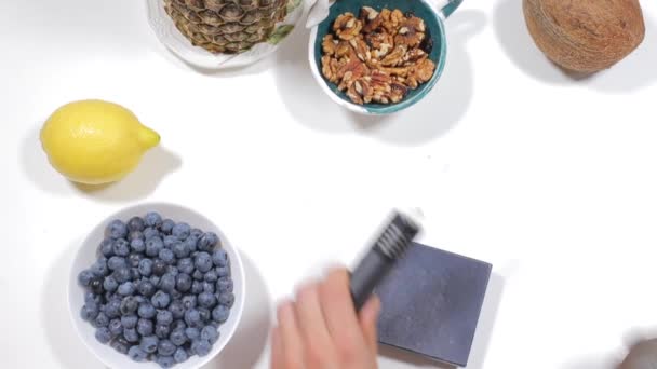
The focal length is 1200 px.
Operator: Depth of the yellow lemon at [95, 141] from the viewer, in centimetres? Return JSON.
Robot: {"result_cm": 95.8}
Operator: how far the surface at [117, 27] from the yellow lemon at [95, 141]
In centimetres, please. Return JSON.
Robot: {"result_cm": 13.4}
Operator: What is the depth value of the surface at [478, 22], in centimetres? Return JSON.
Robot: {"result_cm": 105.5}
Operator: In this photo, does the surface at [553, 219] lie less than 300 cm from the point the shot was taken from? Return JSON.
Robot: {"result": true}
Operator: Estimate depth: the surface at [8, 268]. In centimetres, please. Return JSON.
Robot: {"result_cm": 100.6}
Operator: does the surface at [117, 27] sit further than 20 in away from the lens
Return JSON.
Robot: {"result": true}
